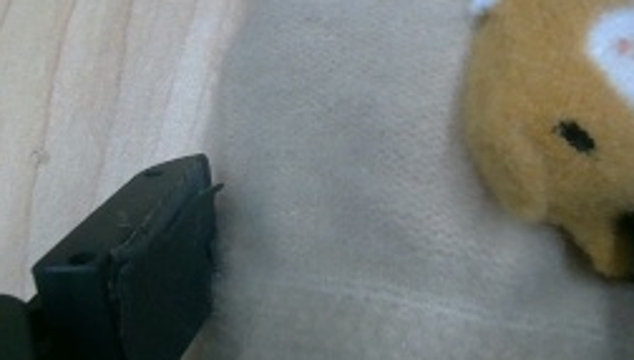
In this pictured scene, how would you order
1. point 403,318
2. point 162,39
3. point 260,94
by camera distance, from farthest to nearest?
point 162,39 > point 260,94 > point 403,318

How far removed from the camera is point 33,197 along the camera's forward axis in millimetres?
127

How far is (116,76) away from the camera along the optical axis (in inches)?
5.30

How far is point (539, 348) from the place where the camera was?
0.270 ft

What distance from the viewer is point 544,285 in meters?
0.09

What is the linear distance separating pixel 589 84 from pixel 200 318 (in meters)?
0.07

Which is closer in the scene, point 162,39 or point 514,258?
point 514,258

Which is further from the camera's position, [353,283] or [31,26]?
[31,26]

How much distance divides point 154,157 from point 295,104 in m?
0.04

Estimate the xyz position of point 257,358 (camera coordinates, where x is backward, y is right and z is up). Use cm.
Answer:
(-8.8, -0.9, -2.9)

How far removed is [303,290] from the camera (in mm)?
90

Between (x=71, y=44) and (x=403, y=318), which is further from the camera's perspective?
(x=71, y=44)

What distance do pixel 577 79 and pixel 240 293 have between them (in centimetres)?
6.5

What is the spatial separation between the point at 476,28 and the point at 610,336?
59 millimetres

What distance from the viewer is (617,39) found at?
0.08 meters

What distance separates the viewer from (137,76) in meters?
0.13

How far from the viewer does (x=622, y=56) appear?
78 mm

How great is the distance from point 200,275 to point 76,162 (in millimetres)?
52

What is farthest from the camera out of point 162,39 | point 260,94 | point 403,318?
point 162,39

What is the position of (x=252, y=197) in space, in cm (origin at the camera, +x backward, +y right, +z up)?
(-10.2, -1.1, -0.3)

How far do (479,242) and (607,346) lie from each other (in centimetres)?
2.9

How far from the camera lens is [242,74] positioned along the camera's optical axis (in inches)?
4.53

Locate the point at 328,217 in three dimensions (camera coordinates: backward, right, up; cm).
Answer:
(-9.3, 0.2, -0.6)
